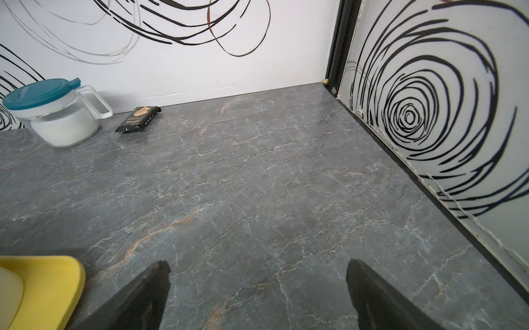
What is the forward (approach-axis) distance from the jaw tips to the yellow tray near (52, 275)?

5.6 centimeters.

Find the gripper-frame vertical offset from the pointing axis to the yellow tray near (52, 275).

Down by 8.7 centimeters.

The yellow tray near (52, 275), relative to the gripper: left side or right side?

Left.

